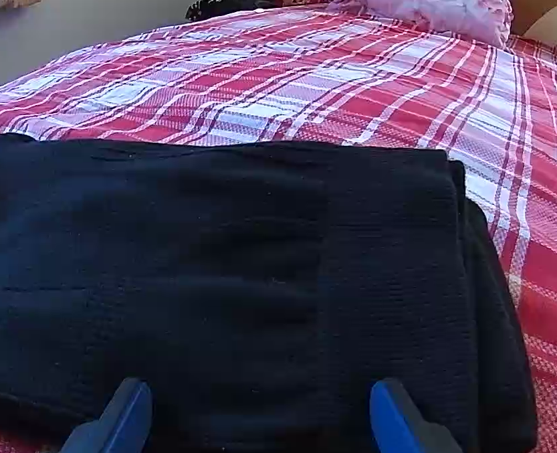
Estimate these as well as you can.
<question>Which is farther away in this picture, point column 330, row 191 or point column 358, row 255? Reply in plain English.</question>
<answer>I think point column 330, row 191.</answer>
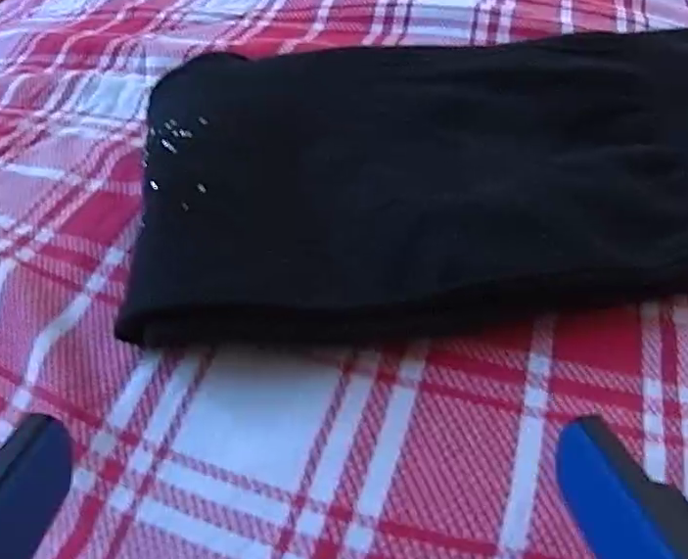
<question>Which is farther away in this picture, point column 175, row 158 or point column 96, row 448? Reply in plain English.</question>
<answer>I think point column 175, row 158.</answer>
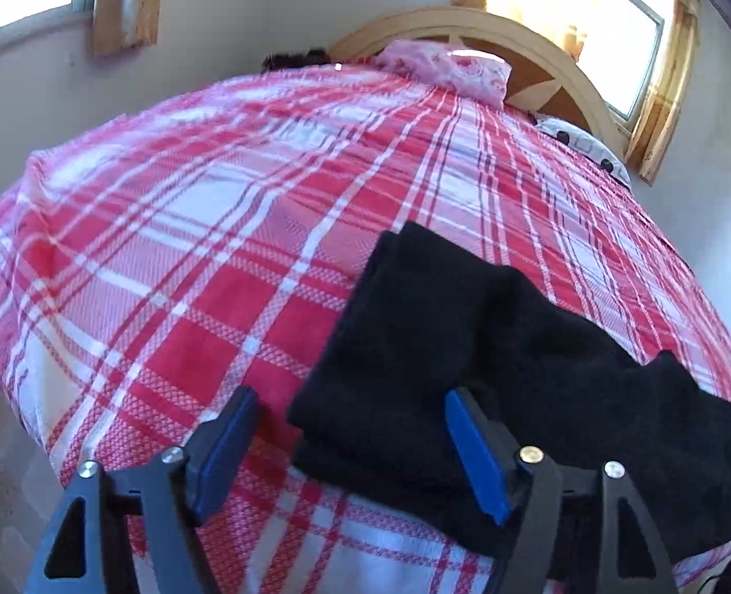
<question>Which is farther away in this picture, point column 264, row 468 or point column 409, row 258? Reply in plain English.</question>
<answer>I think point column 409, row 258.</answer>
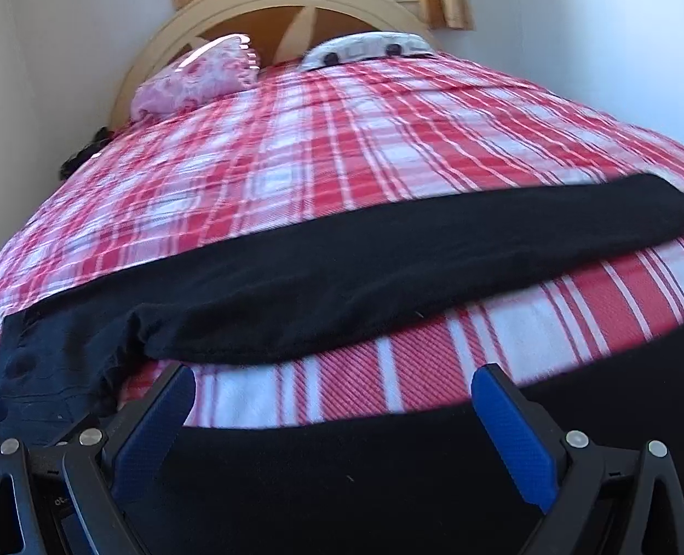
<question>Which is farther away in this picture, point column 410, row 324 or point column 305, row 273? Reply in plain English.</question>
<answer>I think point column 305, row 273.</answer>
